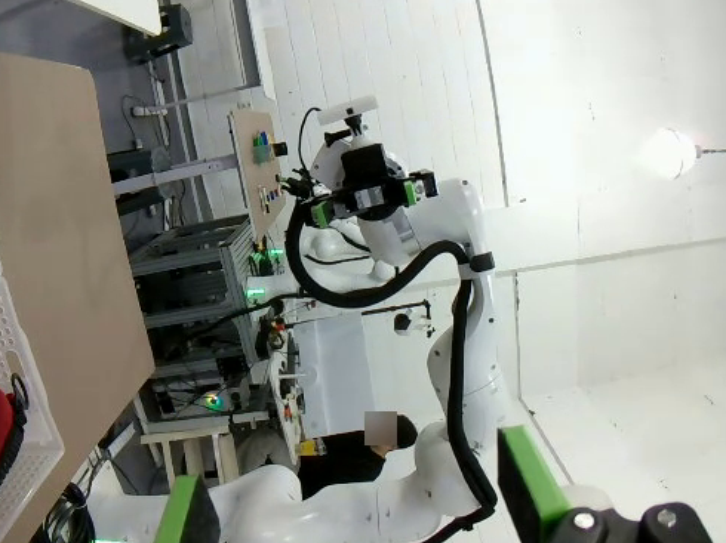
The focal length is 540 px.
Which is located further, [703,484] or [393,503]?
[703,484]

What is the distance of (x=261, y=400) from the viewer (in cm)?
267.8

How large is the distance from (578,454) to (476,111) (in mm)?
2738

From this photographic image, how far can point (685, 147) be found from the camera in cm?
290.4

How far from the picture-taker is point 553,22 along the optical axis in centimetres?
372.9

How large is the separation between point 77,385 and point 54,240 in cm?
21.6

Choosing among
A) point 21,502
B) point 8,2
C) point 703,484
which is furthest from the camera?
point 703,484

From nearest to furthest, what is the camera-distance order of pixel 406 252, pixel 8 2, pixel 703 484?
pixel 406 252 < pixel 8 2 < pixel 703 484

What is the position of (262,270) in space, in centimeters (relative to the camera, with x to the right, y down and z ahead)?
(-53.5, -1.1, 285.9)

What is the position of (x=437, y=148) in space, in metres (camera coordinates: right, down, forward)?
(0.586, -0.961, 4.109)

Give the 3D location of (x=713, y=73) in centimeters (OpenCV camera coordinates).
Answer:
(297.7, -172.6, 367.6)

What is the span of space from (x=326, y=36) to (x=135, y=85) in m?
1.51

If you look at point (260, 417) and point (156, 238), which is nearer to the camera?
point (260, 417)

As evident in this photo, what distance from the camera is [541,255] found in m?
4.29

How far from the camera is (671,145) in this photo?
3000 mm

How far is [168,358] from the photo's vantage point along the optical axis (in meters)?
2.64

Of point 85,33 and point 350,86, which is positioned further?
point 350,86

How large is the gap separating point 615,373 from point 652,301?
2.460ft

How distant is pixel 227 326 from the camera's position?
8.822ft

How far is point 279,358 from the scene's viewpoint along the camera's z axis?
8.289 ft

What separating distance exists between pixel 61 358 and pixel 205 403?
211.6 centimetres

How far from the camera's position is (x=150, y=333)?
266.8cm

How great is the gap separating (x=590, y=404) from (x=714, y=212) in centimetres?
203.9
